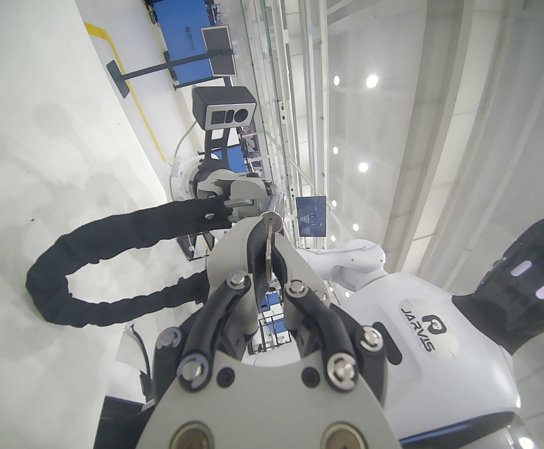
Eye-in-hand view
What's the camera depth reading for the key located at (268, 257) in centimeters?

From where the picture was taken, the key located at (268, 257) is about 11 centimeters away.

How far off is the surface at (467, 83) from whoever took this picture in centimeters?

The distance between the camera and the surface at (467, 83) comes out to 309 centimeters.

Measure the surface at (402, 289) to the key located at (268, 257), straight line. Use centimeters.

A string stretched from the surface at (402, 289) to the key located at (268, 257) would measure 38 centimeters.

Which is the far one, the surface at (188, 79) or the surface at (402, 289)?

Out of the surface at (188, 79) and the surface at (402, 289), the one further from the camera is the surface at (188, 79).

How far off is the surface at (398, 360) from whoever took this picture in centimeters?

The camera is separated from the surface at (398, 360) by 30 centimeters.

